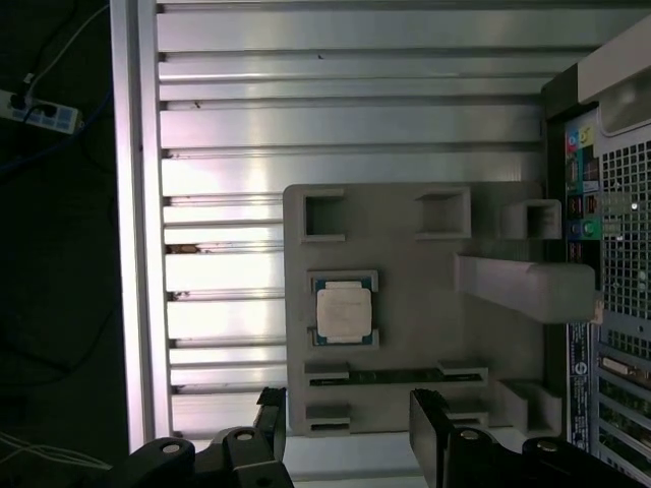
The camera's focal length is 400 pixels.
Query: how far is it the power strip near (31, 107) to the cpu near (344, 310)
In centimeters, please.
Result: 122.6cm.
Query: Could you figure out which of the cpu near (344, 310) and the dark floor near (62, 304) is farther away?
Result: The dark floor.
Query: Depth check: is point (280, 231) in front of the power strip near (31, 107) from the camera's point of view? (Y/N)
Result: Y.
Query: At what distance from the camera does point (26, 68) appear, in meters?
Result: 1.124m.
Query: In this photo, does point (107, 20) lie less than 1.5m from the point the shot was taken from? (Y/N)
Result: Y.
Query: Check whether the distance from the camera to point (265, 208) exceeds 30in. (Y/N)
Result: N.
